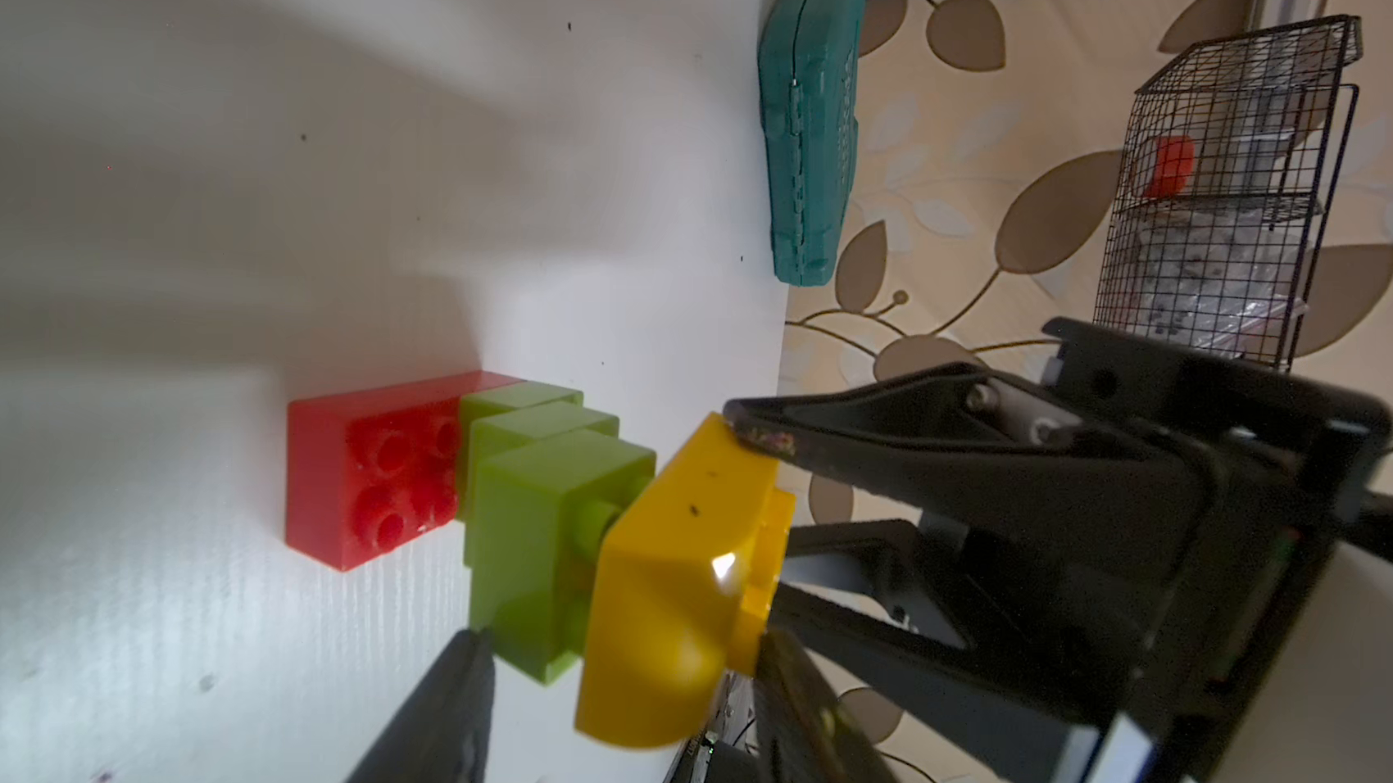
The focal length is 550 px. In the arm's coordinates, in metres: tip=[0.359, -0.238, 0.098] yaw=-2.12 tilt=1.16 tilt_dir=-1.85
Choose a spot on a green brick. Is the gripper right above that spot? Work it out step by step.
Green brick: at (530, 519)
Where the gripper would land: (371, 568)
Error right in the picture ≈ -0.004 m
Error up in the picture ≈ 0.023 m
Picture right, in the arm's axes = (cos(yaw), sin(yaw)) = (cos(-2.12), sin(-2.12)) = (-0.522, -0.853)
Picture up, in the arm's axes = (-sin(yaw), cos(yaw)) = (0.853, -0.522)
Move = error right * picture right + error up * picture up = -0.004 * (-0.522, -0.853) + 0.023 * (0.853, -0.522) = (0.022, -0.009) m
Goal = tip + move = (0.359, -0.238) + (0.022, -0.009) = (0.381, -0.247) m
Distance to move = sqrt(0.022^2 + (-0.009)^2) = 0.024 m
Lined up (within 0.02 m)? 0.024 >= 0.02, so no
